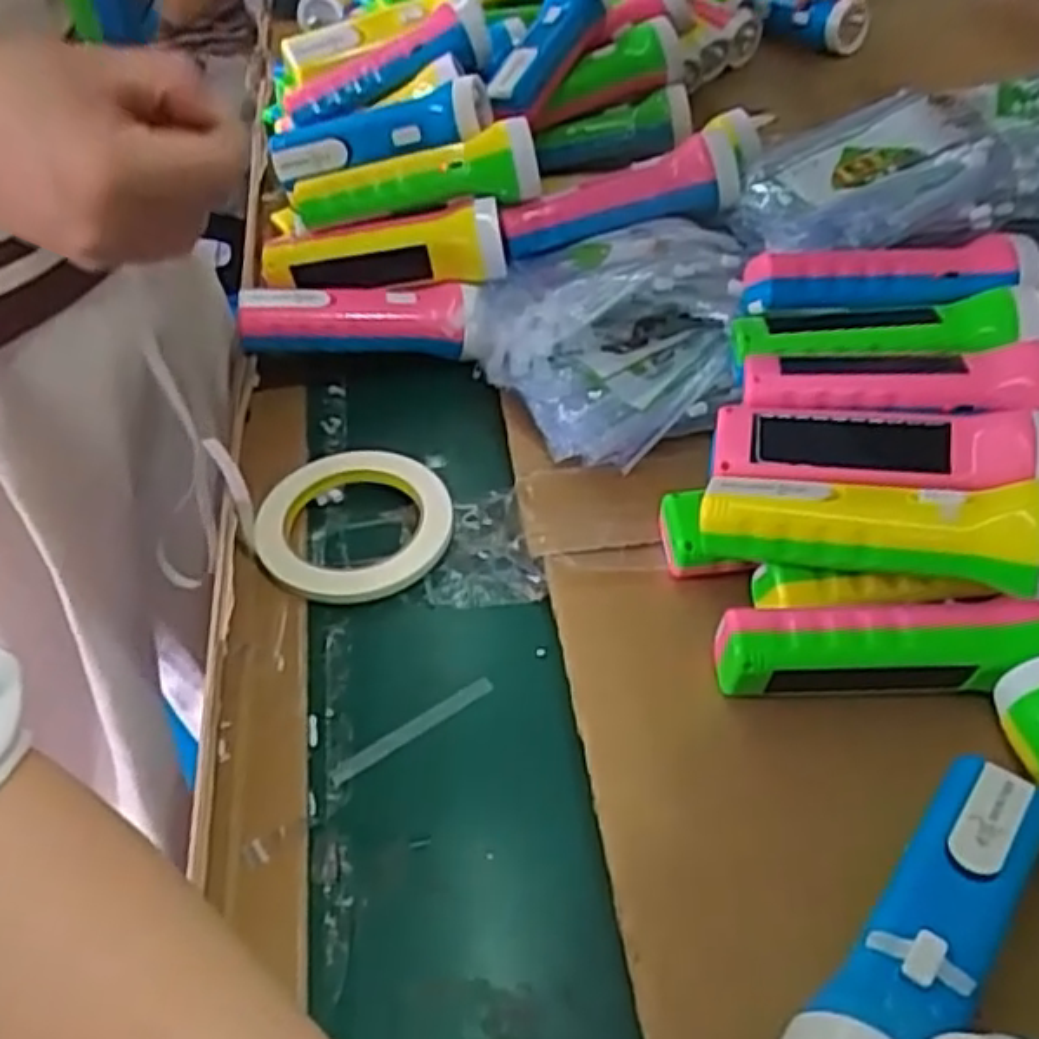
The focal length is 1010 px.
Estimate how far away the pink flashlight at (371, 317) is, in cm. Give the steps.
Endpoints: (236, 314), (468, 321)
True size ≈ 15.8 cm
Size in the image = √((468 - 236)² + (321 - 314)²) = 232 px
Depth = focal length · true size / size in the image = 1010 · 15.8 / 232 = 68.8 cm
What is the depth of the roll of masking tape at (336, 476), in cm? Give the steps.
Endpoints: (251, 531), (453, 531)
True size ≈ 11.7 cm
Size in the image = 453 - 251 = 202 px
Depth = focal length · true size / size in the image = 1010 · 11.7 / 202 = 58.5 cm
